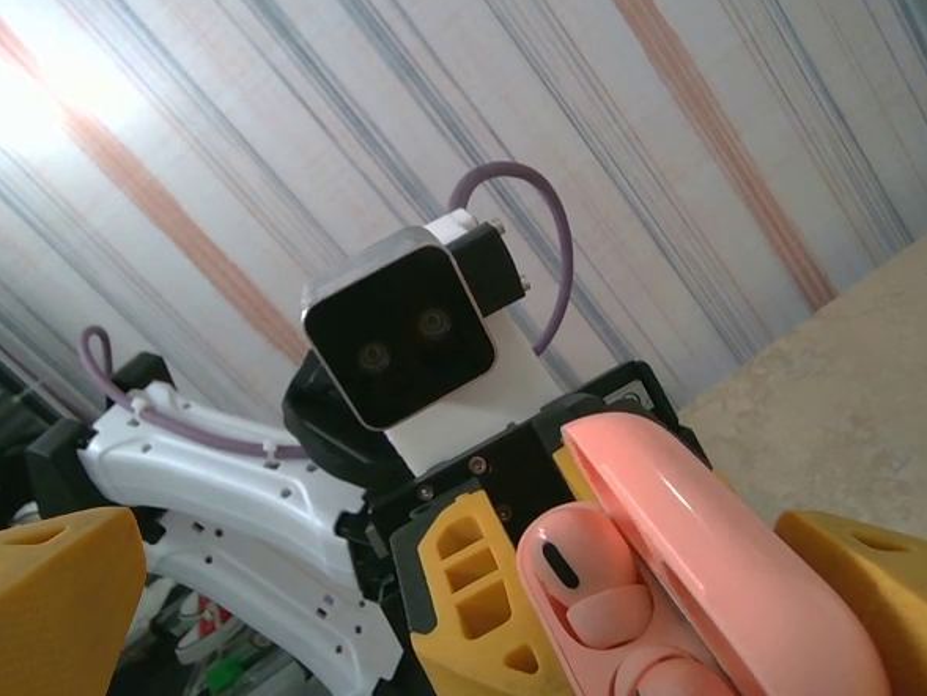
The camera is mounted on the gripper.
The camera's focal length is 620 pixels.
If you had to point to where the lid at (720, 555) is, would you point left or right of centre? Right.
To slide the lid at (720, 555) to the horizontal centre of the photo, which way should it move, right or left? Left.
